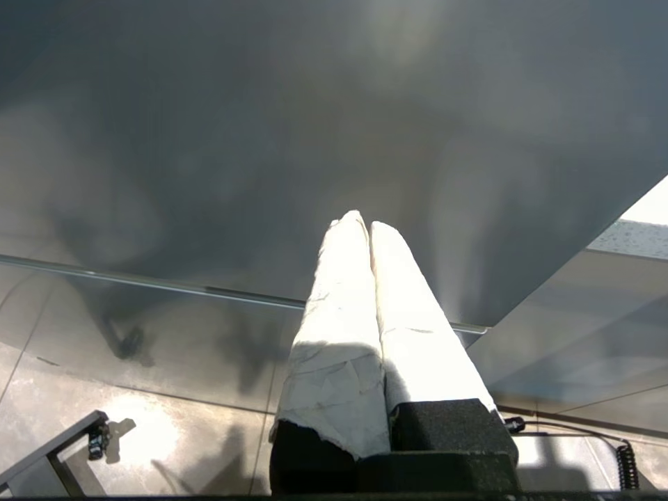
> For this image, determine the depth of the point at (137, 403). Use cm. Digits only.
94.7
> Which is nearest the camera out of the point at (158, 433) and the point at (305, 83)?
point at (305, 83)
> Find the depth of the point at (345, 69). Use cm. Digits only.
16.0
> Estimate how far the point at (137, 403) lies from the point at (305, 83) in the physical scene. Use cm. Digits only.
96.4
